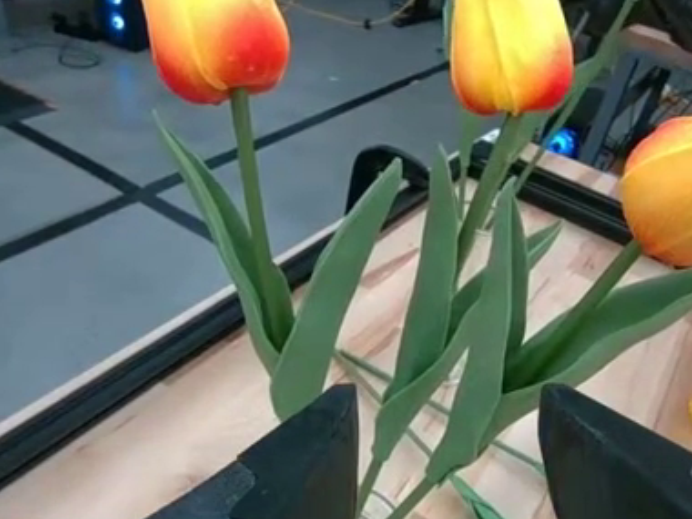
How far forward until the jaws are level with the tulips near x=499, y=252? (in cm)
5.1 cm
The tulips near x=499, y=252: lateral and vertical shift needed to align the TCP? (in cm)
right: 1.6 cm; up: 1.8 cm
